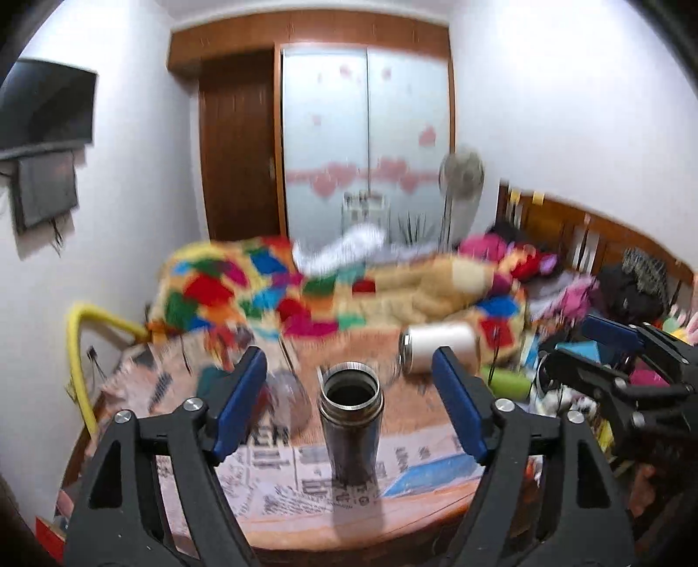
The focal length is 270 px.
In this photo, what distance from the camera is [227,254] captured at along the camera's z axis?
102.4 centimetres

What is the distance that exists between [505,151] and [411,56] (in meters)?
1.245

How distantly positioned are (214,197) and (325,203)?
4.436ft

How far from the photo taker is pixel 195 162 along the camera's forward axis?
2.360 metres

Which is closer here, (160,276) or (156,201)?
(160,276)

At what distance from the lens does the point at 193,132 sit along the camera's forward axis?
220.8 centimetres

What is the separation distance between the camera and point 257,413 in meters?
0.403

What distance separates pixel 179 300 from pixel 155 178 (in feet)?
5.277

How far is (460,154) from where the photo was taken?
5.530 ft

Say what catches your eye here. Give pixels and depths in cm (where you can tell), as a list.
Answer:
- white cup [430, 338]: 46.2 cm
- dark steel cup [352, 424]: 21.4 cm
- worktop [418, 519]

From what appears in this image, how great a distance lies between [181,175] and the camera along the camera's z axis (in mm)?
2126

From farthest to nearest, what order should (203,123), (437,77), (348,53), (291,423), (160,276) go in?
(203,123) > (437,77) > (348,53) > (160,276) > (291,423)

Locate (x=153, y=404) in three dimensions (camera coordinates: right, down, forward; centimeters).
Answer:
(-46.9, 29.3, 46.2)

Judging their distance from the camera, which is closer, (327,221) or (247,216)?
(327,221)

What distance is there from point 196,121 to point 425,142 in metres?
2.381

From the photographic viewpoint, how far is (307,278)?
3.329 feet

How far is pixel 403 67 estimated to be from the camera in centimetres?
176.3

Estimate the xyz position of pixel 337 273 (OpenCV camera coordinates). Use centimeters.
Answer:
(-4.9, -3.1, 101.3)
